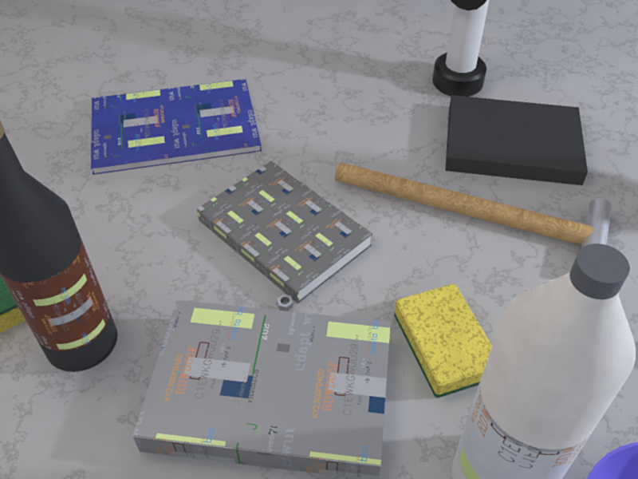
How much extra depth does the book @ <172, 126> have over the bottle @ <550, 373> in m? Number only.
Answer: 0.519
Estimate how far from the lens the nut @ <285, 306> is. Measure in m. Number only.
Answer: 0.756
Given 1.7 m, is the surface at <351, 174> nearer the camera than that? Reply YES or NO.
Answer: YES
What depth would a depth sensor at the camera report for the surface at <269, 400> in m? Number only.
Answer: 0.654
